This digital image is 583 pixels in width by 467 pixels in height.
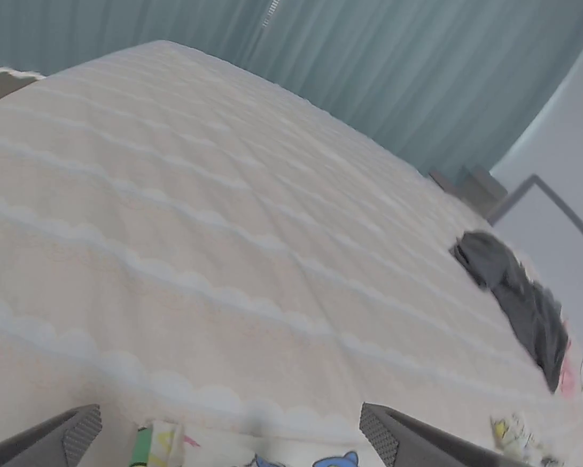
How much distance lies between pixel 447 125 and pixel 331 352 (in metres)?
1.80

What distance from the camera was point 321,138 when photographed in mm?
701

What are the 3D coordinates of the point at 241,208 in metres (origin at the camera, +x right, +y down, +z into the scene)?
(-0.051, -0.026, 0.283)

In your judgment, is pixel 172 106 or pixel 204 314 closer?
pixel 204 314

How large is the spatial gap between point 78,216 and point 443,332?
43.6 centimetres

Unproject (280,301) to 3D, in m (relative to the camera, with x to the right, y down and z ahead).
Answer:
(-0.008, 0.055, 0.218)

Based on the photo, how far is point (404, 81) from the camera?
1.38m

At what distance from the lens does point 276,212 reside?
0.32 meters

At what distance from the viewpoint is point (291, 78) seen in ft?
4.34

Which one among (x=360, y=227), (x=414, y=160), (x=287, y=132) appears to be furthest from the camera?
(x=414, y=160)

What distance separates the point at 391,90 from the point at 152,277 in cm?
160.7

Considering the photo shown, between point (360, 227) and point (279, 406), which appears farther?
point (360, 227)

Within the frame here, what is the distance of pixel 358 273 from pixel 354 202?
7.39 inches

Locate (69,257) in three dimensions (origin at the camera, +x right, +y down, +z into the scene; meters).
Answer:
(-0.142, 0.011, 0.141)

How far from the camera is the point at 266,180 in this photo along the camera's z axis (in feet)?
1.18

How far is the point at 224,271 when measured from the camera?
0.21m

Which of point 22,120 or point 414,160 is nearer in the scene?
point 22,120

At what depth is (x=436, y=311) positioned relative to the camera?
0.38 meters

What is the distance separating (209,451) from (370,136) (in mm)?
1691

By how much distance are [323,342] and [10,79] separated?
6.524 ft

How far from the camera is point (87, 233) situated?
16.2 cm

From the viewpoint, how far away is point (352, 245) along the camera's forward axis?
1.193 ft

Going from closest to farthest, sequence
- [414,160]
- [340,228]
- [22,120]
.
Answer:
1. [22,120]
2. [340,228]
3. [414,160]
